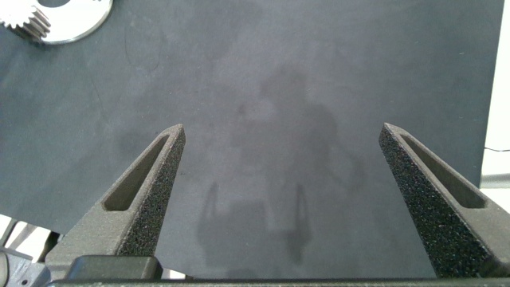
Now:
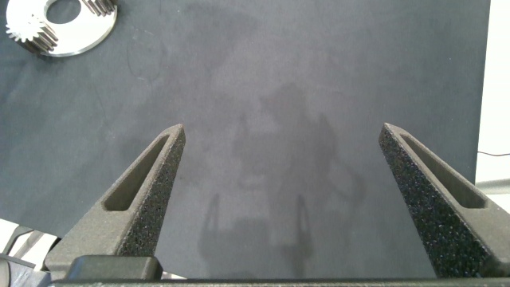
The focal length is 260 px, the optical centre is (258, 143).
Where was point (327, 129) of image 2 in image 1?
[333, 125]
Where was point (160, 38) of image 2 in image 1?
[159, 26]
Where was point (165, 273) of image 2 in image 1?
[164, 270]
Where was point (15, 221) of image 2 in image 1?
[11, 215]
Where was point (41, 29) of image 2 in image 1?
[33, 14]
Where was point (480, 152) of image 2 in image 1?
[485, 149]
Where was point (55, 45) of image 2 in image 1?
[47, 31]
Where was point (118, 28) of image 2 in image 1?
[114, 13]
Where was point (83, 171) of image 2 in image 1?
[80, 165]
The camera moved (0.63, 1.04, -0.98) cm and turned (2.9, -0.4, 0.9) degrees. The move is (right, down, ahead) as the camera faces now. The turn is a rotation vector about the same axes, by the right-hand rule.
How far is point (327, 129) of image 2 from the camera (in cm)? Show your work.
In image 1: (333, 125)
Lens distortion: small
With the camera's turn undone = (333, 125) rotated by (-2.9, 0.4, -0.9) degrees = (335, 137)
Disparity in x = 335 - 327 = 8 px, too small to triangulate
Estimated depth ≈ 33.8 cm
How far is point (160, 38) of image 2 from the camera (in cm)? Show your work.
In image 1: (159, 26)
Lens distortion: small
With the camera's turn undone = (159, 26) rotated by (-2.9, 0.4, -0.9) degrees = (161, 43)
Disparity in y = 43 - 38 = 5 px, too small to triangulate
Estimated depth ≈ 35.9 cm
